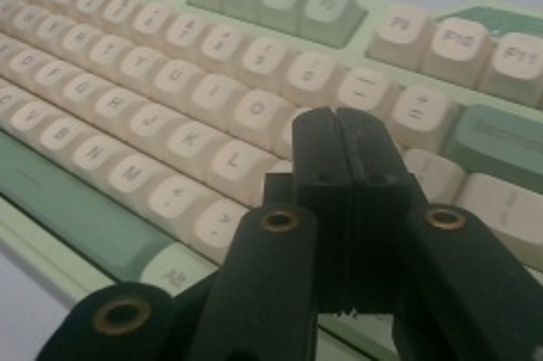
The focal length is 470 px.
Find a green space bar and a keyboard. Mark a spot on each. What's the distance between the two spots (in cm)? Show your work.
Green space bar: at (98, 228), depth ≈ 14.2 cm
Keyboard: at (89, 102), depth ≈ 17.0 cm
Offset in the image plane ≈ 4.4 cm
Depth offset = 17.0 - 14.2 = 2.8 cm
Straight-line distance = √(offset in the image plane² + depth offset²) = √(4.4² + 2.8²) = 5.2 cm
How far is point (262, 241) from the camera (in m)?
0.069
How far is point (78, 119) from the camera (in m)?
0.171
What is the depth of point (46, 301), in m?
0.160
